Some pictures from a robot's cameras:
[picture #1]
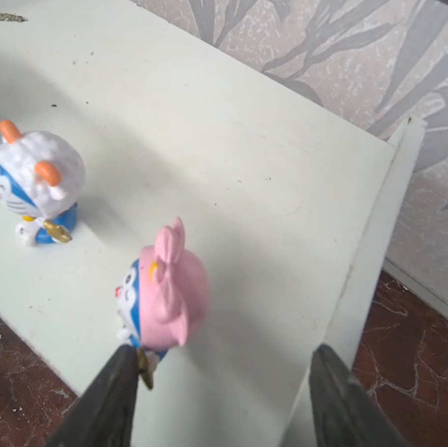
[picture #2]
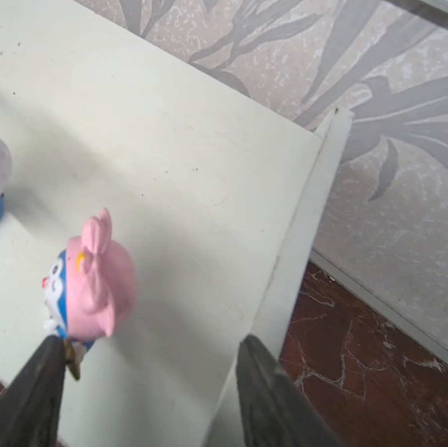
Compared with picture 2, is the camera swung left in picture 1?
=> yes
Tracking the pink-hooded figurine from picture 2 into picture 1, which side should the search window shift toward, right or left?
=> right
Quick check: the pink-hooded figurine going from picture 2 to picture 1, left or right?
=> right
